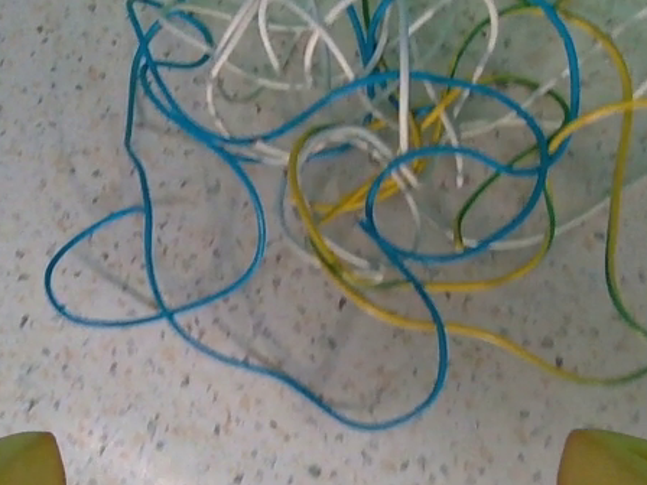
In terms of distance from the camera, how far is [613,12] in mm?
156

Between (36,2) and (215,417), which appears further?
(36,2)

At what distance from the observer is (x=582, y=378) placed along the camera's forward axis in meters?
0.150

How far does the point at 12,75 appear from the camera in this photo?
0.608 feet

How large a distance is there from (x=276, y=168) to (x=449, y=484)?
10.1cm

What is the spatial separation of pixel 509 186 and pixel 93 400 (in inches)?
5.46

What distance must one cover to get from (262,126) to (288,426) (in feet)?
0.290

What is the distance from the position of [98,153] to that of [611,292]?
155 mm

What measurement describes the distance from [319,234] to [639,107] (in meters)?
0.090

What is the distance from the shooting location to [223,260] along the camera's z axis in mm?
168

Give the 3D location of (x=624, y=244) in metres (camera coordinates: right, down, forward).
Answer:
(0.079, 0.001, 0.151)

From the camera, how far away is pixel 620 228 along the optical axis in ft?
0.496

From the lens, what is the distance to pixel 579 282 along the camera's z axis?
0.152 m

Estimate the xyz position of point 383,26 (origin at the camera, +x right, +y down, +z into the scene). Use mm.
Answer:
(17, -61, 160)

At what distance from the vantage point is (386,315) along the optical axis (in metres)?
0.157

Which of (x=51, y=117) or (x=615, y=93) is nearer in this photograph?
(x=615, y=93)

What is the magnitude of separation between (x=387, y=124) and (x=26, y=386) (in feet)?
0.455

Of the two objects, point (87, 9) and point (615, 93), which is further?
point (87, 9)

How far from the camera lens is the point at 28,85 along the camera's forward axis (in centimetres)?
18.4

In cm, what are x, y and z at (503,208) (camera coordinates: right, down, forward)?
(4.9, -0.9, 15.6)

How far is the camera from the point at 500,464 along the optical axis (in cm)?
15.1
